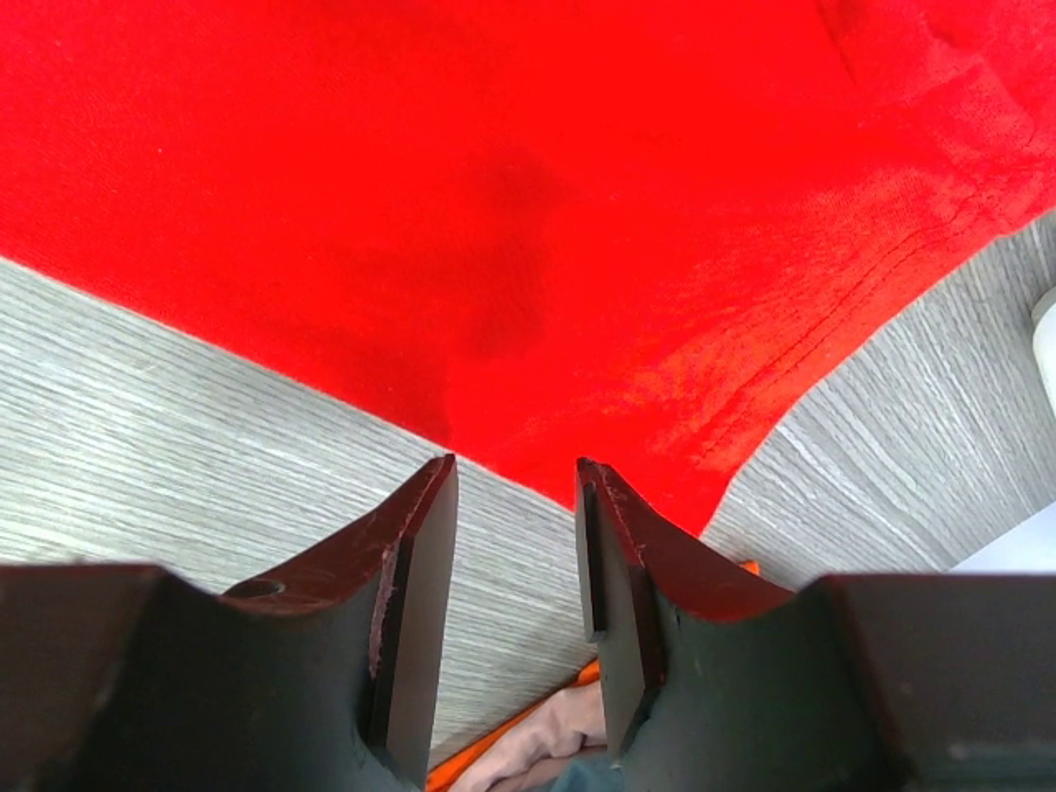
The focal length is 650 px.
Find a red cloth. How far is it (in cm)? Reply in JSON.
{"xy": [548, 231], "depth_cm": 13.7}
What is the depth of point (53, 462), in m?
0.139
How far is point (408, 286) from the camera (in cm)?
13.5
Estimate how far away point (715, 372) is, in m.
0.179
